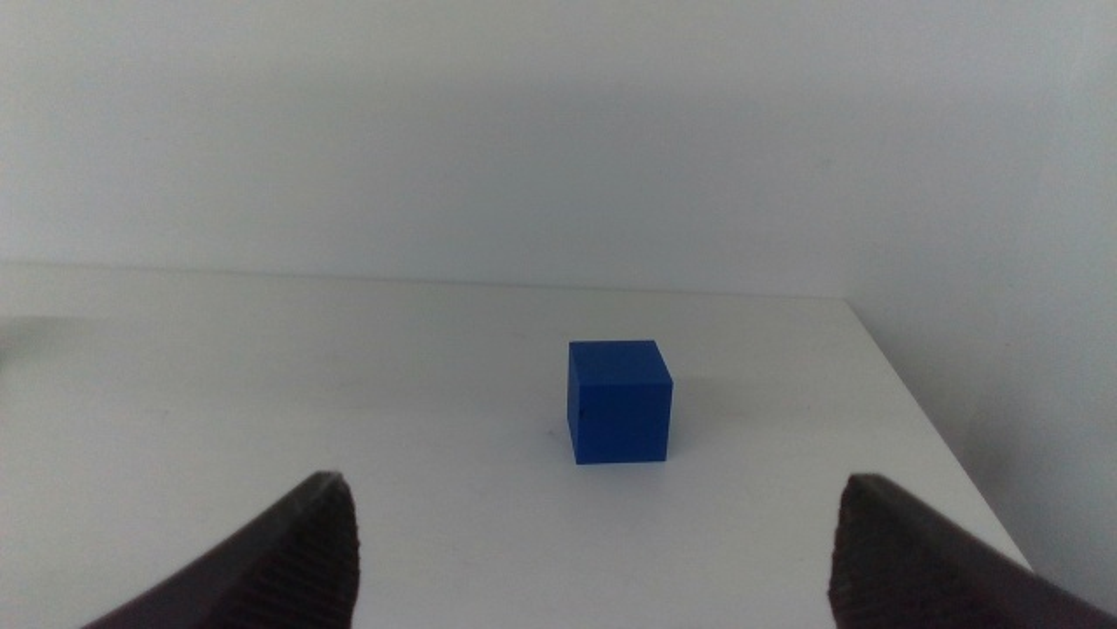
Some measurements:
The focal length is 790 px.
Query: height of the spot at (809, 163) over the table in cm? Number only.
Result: 11.2
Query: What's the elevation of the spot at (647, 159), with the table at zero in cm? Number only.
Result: 11.2
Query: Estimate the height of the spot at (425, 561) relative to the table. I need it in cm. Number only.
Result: 0.0
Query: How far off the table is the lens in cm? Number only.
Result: 24.9
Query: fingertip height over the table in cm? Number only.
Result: 17.1
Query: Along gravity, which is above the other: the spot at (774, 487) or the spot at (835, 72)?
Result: spot at (835, 72)
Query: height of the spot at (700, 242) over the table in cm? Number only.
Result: 4.5
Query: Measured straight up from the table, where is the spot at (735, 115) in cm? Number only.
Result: 14.7
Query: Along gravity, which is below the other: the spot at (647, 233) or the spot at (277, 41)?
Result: spot at (647, 233)
